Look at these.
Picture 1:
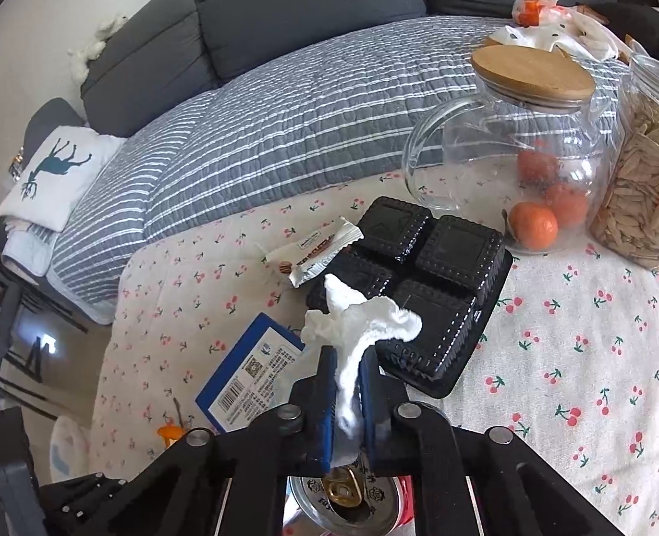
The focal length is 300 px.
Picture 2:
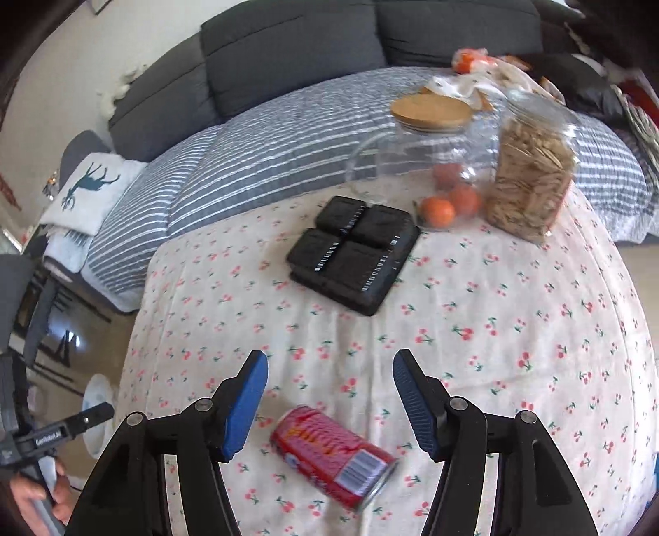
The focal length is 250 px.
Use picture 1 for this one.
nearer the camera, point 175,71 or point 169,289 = point 169,289
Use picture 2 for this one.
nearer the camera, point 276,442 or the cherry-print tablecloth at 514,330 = point 276,442
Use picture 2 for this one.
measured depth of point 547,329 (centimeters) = 18
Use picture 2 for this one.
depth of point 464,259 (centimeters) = 24
